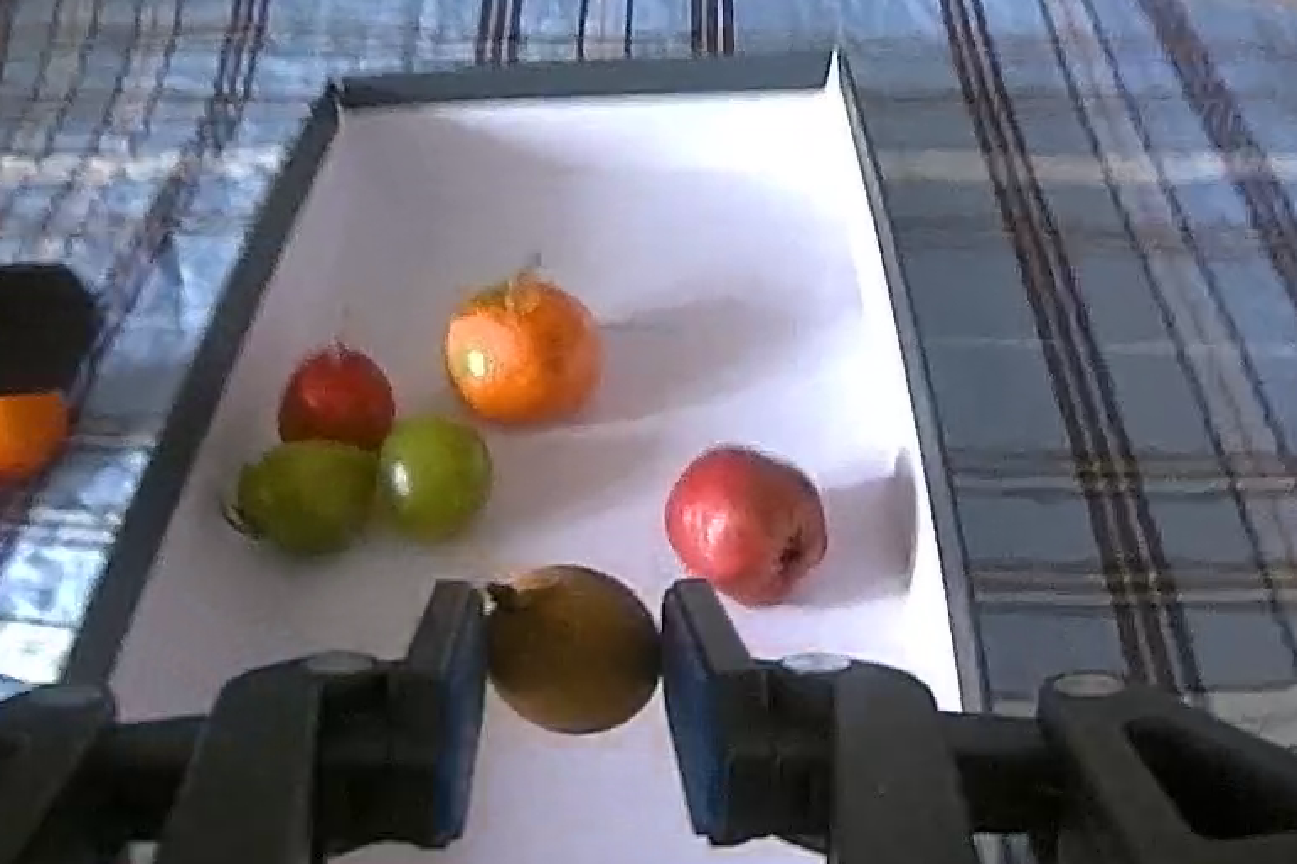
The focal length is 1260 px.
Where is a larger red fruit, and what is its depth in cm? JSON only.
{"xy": [743, 526], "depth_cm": 25.5}
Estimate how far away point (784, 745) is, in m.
0.10
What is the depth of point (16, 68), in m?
0.51
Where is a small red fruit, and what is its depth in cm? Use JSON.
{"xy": [339, 394], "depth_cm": 30.6}
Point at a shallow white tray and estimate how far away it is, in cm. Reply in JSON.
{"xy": [900, 315], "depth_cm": 30.3}
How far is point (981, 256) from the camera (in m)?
0.37
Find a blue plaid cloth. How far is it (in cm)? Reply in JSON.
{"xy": [1220, 282], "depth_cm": 34.4}
